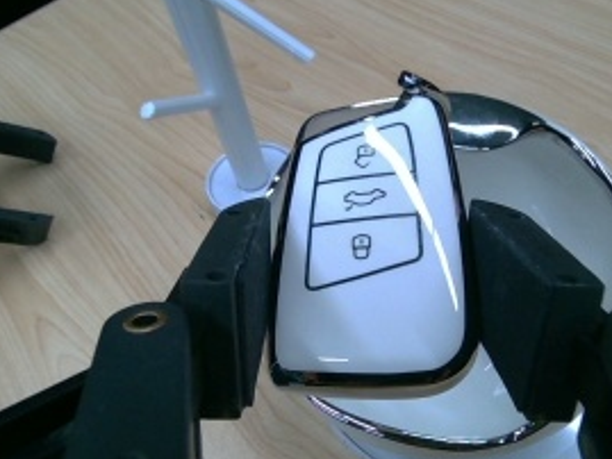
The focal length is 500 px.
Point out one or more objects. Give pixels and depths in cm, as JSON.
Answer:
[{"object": "bowl", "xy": [576, 189], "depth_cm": 16.7}, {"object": "white car key", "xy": [371, 257], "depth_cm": 9.5}]

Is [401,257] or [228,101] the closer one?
[401,257]

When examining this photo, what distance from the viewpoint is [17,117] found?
1.305 feet

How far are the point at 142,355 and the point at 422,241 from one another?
0.055m

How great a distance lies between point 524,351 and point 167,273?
0.796 ft

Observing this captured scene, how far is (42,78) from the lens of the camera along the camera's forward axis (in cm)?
42.1

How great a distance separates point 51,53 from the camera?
1.447 feet

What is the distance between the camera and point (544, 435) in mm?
147

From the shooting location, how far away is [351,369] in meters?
0.087

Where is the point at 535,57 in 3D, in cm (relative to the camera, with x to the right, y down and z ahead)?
(16.2, -12.1, 33.8)

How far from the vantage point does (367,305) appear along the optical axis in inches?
3.57

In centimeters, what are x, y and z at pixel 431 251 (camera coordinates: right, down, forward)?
(2.4, 0.4, 9.3)

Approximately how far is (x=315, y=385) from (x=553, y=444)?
15.6 cm

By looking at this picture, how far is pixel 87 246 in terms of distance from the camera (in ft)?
1.021

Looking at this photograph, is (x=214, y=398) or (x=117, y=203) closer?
(x=214, y=398)

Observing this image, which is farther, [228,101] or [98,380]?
[228,101]

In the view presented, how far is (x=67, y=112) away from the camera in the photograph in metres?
0.390

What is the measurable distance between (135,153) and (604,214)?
295 mm
